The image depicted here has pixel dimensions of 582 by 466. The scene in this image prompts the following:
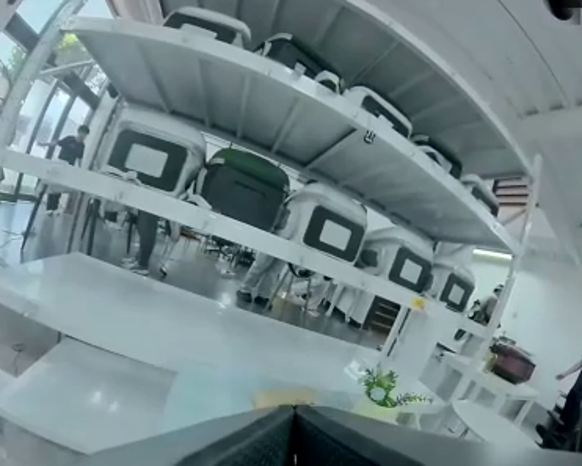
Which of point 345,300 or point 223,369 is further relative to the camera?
point 345,300

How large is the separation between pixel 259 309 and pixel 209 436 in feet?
8.998

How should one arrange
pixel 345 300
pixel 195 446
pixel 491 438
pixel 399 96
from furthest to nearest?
pixel 345 300, pixel 399 96, pixel 491 438, pixel 195 446

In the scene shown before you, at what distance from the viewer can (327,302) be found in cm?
380.8

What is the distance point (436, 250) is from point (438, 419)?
3.395ft

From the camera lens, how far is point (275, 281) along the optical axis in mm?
2783

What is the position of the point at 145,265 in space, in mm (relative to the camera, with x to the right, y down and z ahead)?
(-1542, 292, 2252)

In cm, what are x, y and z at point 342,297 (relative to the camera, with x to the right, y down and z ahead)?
(84.4, 102.0, 365.1)

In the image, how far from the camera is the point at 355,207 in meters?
0.877

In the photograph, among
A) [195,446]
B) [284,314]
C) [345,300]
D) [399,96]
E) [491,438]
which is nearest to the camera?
[195,446]

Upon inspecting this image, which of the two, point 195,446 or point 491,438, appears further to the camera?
point 491,438

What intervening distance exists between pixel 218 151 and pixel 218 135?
0.413 meters

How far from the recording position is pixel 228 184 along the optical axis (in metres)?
0.749

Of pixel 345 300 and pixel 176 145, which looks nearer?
pixel 176 145

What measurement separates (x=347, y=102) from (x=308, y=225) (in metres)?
0.386

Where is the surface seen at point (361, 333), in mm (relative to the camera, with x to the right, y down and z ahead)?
(1120, 1536, 3355)

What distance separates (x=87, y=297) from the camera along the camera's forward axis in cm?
61.5

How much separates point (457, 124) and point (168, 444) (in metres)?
1.371

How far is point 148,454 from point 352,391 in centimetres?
81.7

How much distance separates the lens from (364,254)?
3.133ft

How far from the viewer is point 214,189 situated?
731mm

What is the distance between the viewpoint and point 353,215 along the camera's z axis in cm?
86.7

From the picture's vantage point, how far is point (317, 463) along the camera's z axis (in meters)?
0.067
